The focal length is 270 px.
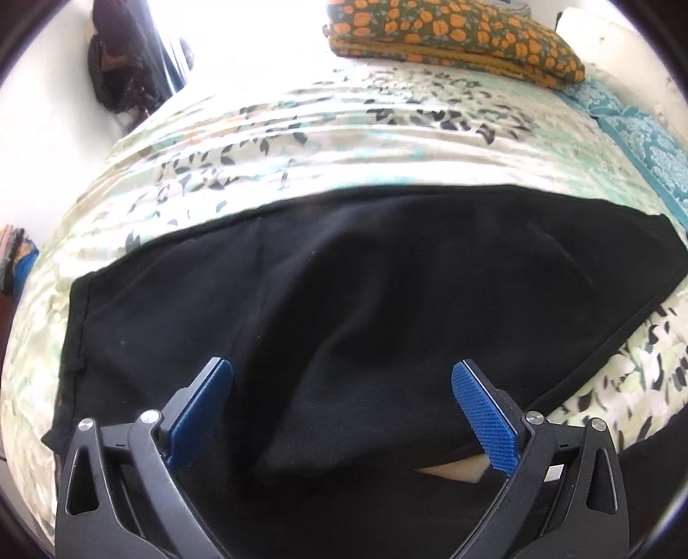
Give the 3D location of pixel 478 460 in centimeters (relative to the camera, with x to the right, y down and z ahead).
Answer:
(7.1, 9.1, 10.1)

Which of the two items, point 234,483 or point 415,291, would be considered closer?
point 234,483

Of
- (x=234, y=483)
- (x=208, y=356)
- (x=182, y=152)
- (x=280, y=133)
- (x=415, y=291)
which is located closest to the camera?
(x=234, y=483)

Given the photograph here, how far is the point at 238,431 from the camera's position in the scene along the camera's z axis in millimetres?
106

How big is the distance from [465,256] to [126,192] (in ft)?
1.508

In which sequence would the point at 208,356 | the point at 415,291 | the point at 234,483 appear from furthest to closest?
1. the point at 415,291
2. the point at 208,356
3. the point at 234,483

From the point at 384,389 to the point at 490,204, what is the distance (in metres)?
0.184

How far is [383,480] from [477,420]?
0.054m

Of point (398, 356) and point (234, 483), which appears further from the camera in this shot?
point (398, 356)

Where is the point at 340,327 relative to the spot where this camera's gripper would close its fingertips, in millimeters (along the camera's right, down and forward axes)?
(0, -12, 9)

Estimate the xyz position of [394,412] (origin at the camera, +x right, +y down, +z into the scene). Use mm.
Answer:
(25, 60, 113)

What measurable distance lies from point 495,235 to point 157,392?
255 mm

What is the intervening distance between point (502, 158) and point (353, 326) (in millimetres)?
298

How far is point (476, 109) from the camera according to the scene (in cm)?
38.1

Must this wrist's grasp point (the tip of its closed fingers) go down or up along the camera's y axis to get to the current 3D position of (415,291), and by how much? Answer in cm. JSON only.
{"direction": "up", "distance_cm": 3.1}

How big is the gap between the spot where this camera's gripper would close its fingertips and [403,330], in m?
0.038

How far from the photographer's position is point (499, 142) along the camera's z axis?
0.956 ft

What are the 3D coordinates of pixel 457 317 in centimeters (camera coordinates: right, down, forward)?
(7.1, 2.0, 15.0)

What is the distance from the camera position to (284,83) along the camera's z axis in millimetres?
478

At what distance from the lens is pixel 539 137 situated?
1.063ft

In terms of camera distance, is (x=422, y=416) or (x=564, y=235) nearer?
(x=422, y=416)

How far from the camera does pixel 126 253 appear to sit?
219 millimetres

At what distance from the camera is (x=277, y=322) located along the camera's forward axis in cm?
13.5

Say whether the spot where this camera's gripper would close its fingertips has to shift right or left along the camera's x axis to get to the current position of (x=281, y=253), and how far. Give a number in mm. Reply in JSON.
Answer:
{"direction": "left", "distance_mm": 40}

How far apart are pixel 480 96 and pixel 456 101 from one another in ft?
0.412

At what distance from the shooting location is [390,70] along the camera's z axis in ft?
1.688

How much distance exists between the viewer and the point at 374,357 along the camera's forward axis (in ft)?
0.430
